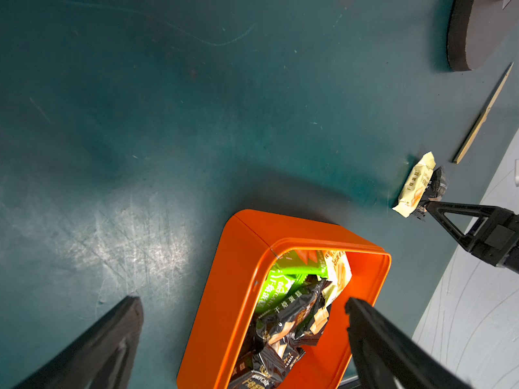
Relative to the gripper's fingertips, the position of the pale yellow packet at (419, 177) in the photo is higher.
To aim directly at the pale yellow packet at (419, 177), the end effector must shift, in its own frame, down.
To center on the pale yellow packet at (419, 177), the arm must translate right.
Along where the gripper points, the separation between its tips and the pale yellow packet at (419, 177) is 22 cm.
